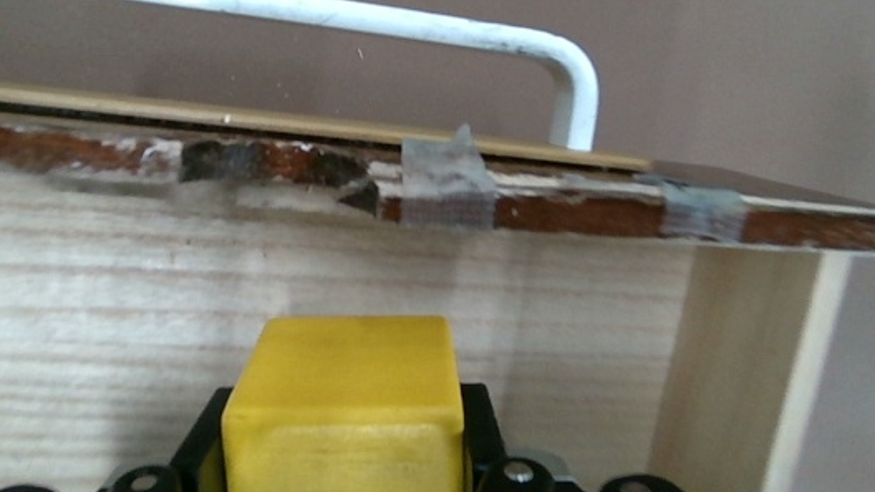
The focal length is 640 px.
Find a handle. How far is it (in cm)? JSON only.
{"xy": [256, 5], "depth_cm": 15.4}
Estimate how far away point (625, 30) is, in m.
0.326
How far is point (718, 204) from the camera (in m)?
0.146
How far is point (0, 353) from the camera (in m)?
0.187
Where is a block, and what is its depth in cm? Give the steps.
Position in the image: (340, 443)
Edge pixels: (222, 446), (463, 446)
Size in the image = 463 - 222 = 241 px
Physical size ≈ 4.8 cm
Depth = focal length · physical size / size in the image = 640 · 4.8 / 241 = 12.7 cm
